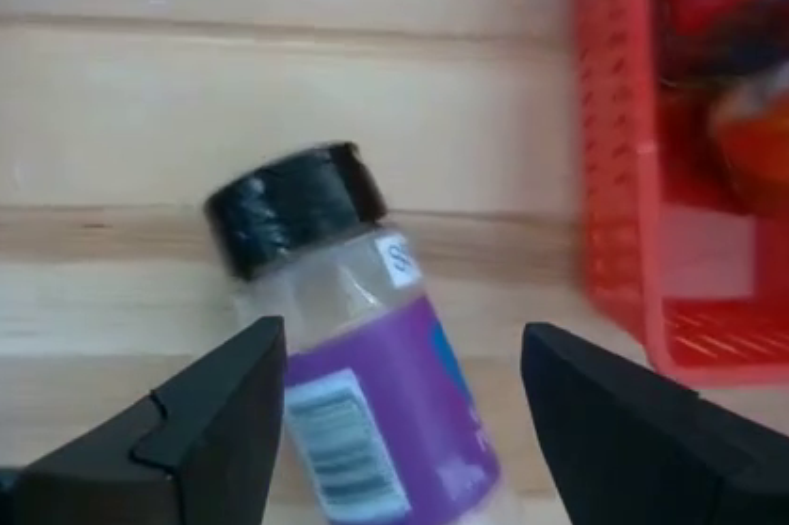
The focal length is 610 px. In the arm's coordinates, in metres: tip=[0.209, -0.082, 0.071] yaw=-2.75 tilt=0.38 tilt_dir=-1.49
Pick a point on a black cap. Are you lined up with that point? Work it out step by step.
Black cap: at (289, 213)
Going straight down, the gripper lands at: (378, 321)
Gap right in the image ≈ -0.020 m
Gap up in the image ≈ 0.025 m
Image right, in the arm's axes = (cos(yaw), sin(yaw)) = (cos(-2.75), sin(-2.75)) = (-0.924, -0.382)
Image up, in the arm's axes = (-sin(yaw), cos(yaw)) = (0.382, -0.924)
Move = gap right × image right + gap up × image up = -0.020 × (-0.924, -0.382) + 0.025 × (0.382, -0.924) = (0.028, -0.015) m
New position = tip + move = (0.209, -0.082) + (0.028, -0.015) = (0.237, -0.097) m
Distance to move = √(0.028² + (-0.015)²) = 0.032 m
Lined up (within 0.02 m)? 0.032 ≥ 0.02, so no
